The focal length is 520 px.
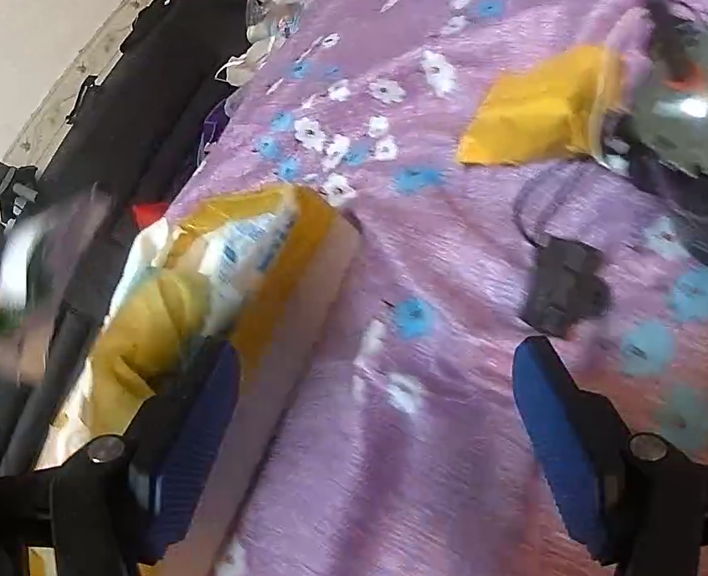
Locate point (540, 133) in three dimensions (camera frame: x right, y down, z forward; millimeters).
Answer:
(76, -62, 194)

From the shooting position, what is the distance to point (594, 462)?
74 millimetres

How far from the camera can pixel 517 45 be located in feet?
0.80

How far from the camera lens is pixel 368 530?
182 millimetres

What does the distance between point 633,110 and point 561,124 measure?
0.05 meters

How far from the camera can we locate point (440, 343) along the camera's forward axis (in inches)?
8.08

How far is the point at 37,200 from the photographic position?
44.12 inches

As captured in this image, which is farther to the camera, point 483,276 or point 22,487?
point 483,276

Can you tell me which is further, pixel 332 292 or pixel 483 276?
pixel 332 292

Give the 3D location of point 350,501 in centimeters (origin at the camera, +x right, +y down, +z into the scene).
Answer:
(-0.2, 8.6, 19.6)

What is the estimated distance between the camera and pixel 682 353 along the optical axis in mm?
135

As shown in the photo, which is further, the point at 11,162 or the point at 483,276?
the point at 11,162

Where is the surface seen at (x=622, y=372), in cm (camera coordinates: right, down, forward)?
(8.4, 3.0, 14.7)

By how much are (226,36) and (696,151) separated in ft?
4.86

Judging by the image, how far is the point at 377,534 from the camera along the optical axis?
17.9 cm

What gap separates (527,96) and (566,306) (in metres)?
0.09

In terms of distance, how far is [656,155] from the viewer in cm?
11.7

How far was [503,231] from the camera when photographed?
211 millimetres

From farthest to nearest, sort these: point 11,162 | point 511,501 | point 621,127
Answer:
1. point 11,162
2. point 511,501
3. point 621,127

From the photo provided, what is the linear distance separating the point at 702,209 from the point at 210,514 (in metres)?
0.23

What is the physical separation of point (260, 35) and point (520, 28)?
1.17 meters

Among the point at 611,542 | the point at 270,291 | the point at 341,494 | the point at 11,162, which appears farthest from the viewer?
the point at 11,162

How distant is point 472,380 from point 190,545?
149mm
